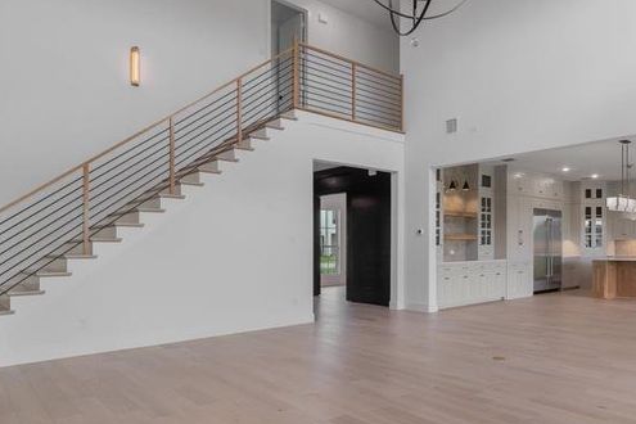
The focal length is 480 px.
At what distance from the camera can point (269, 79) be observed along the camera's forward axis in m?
8.78

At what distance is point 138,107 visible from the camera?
23.7ft

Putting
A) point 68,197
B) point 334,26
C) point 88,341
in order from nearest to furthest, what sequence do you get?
point 88,341, point 68,197, point 334,26

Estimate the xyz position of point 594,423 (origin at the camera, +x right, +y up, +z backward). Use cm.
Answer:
(170, -130, -270)

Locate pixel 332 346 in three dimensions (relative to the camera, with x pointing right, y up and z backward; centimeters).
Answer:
(19, -148, -525)

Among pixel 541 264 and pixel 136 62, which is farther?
pixel 541 264

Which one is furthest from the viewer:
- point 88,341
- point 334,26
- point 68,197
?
point 334,26

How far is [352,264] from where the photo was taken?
30.7 feet

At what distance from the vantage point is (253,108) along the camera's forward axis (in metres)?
8.40

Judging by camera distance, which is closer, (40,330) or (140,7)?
(40,330)

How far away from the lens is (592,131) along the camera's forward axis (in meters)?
5.67

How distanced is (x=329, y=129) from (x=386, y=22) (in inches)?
166

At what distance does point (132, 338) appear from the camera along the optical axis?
18.1 feet

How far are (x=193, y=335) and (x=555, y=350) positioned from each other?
4105mm

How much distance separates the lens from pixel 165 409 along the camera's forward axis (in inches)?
134

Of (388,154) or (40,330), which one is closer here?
(40,330)

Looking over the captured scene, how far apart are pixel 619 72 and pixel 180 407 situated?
19.1ft

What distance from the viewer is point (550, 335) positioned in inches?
216

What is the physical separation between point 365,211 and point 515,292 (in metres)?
3.72

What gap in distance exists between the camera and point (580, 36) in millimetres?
5912

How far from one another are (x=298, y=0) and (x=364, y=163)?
3.56 metres

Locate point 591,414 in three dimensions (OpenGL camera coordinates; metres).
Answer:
(1.77, -1.31, -2.85)

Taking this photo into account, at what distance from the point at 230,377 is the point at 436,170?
5187 mm
